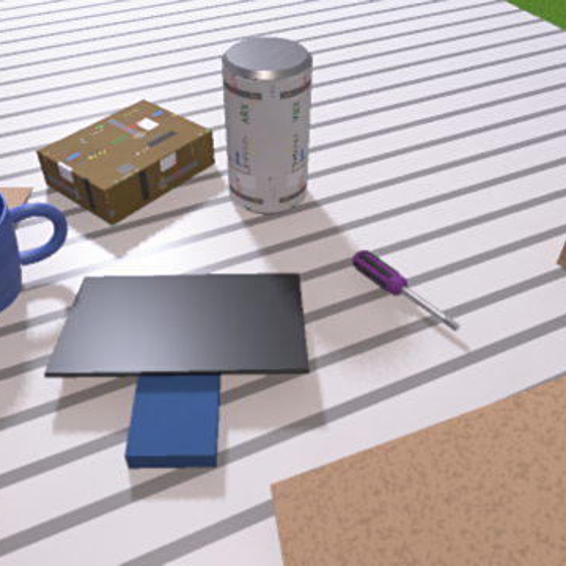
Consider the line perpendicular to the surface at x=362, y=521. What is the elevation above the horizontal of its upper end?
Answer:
66 deg.
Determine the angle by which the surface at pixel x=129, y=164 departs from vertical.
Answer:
89 deg.
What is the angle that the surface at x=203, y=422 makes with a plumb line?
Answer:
90 deg.
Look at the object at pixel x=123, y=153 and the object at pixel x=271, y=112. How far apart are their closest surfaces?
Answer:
3.3 centimetres.
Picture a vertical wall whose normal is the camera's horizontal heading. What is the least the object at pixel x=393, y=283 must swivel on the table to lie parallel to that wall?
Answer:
50 deg.
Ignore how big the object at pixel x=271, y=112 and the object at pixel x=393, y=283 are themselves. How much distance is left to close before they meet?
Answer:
7.8 centimetres.
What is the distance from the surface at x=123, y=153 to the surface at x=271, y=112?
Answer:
14.1 centimetres.
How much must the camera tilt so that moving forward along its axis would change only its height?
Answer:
46 deg.
